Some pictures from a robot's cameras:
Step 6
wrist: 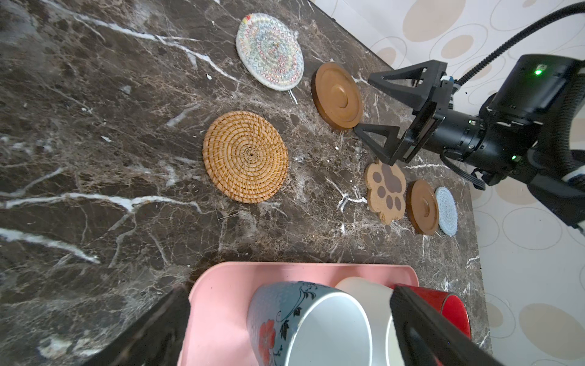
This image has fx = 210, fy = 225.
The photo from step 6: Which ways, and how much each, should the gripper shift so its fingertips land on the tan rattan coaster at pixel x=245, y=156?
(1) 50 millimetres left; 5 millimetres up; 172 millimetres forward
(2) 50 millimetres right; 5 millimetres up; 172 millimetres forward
1
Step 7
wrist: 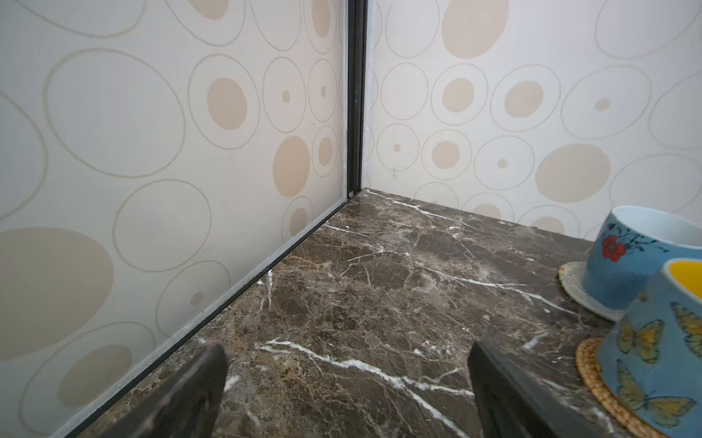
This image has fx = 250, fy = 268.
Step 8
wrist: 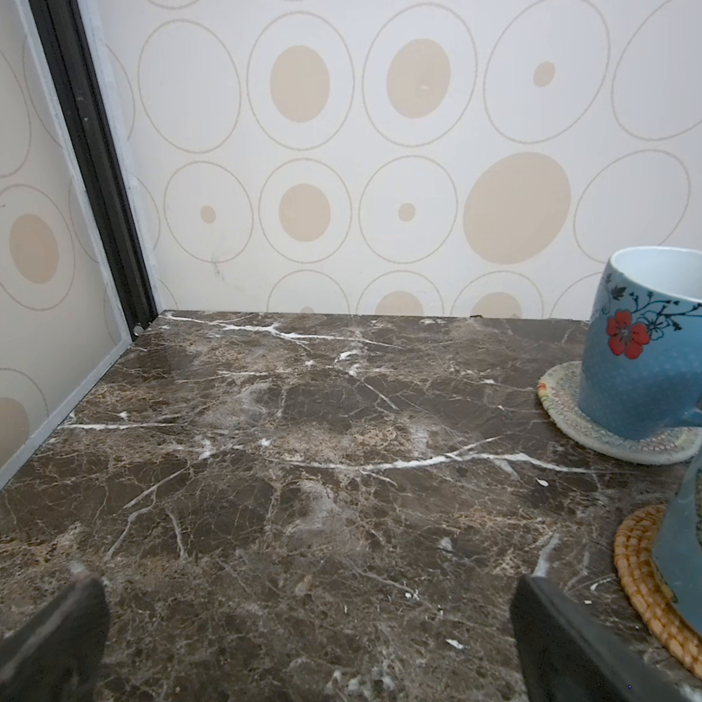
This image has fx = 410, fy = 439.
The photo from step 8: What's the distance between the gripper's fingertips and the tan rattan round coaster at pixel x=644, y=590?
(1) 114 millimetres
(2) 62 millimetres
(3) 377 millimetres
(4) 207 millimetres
4
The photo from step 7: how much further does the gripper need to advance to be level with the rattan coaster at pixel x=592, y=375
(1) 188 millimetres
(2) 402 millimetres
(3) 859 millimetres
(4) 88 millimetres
4
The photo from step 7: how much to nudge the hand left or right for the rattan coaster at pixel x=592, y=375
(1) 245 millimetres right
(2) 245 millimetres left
1
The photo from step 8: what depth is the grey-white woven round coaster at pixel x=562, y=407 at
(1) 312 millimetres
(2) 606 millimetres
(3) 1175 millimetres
1
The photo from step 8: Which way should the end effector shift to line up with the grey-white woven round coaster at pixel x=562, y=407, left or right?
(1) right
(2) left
1
